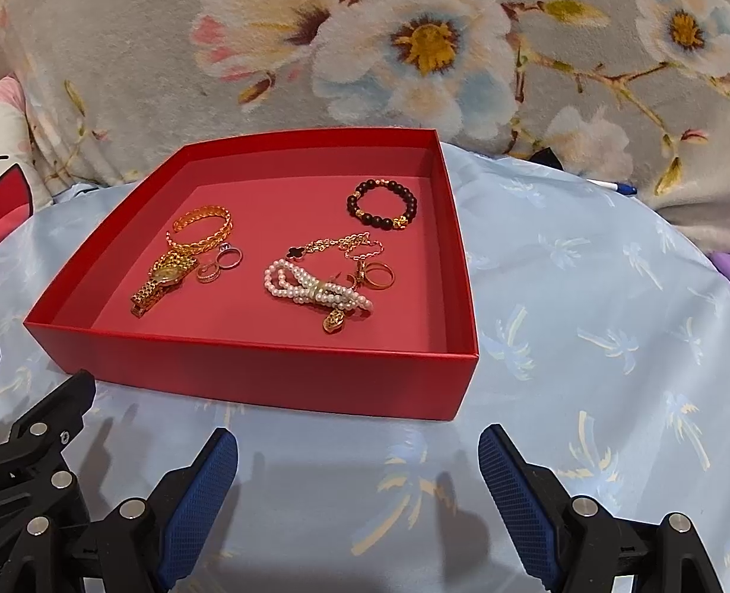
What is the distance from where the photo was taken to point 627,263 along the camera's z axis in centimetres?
25.2

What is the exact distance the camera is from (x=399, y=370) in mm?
132

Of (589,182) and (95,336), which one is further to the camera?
(589,182)

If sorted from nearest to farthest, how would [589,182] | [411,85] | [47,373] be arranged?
[47,373], [589,182], [411,85]

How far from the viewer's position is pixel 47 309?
0.163 m

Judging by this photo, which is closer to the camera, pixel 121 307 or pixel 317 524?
pixel 317 524

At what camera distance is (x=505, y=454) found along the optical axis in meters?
0.087

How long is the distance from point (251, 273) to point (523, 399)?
0.181 m

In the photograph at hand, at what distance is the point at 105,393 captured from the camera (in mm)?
163

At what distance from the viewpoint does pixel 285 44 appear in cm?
32.9

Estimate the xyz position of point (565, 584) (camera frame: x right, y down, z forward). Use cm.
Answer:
(3.7, 5.0, 4.3)

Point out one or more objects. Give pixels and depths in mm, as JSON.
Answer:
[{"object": "black clover", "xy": [339, 248], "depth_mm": 249}, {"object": "bed", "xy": [594, 355], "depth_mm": 190}, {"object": "grey floral blanket", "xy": [416, 40], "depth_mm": 311}]

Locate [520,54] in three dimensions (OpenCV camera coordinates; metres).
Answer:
(0.162, -0.261, 0.302)

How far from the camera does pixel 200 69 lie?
347 millimetres

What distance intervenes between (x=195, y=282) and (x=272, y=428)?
12.9 cm

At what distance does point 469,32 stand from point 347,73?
140mm

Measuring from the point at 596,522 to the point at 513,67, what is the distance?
1.339 feet

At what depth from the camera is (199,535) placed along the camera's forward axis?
0.070 meters
